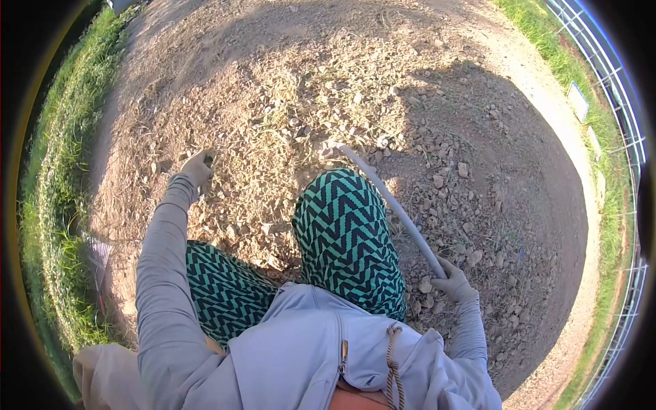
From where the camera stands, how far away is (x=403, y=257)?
72.6cm

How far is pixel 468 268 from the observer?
69.6 cm

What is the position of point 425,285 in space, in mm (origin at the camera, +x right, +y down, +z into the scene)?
(333, 267, 664)

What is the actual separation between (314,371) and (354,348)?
0.196ft

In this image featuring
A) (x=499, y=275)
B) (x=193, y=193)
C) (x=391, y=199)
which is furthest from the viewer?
(x=499, y=275)

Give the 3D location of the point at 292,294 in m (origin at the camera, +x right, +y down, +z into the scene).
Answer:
(-0.075, 0.157, 0.370)

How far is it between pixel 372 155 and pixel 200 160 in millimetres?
549

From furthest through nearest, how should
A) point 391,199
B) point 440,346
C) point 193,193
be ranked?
point 391,199
point 193,193
point 440,346

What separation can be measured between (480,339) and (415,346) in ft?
1.006

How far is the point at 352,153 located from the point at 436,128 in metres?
0.398

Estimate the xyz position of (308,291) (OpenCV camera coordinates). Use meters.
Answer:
(-0.042, 0.145, 0.356)

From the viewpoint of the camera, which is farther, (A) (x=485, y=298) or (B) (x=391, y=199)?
(A) (x=485, y=298)

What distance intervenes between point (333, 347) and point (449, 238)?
2.154 feet

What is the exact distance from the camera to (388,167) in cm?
73.8

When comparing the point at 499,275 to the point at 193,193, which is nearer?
the point at 193,193

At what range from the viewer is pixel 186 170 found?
38.5cm

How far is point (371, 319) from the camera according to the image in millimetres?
265

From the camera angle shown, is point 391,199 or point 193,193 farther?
point 391,199

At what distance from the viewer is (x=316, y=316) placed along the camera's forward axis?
0.835 feet

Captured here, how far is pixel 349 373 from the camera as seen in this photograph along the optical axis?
179 mm

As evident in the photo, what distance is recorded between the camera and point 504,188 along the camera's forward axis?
0.724 m

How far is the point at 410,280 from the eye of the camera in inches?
27.53

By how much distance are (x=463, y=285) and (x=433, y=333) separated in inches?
11.76
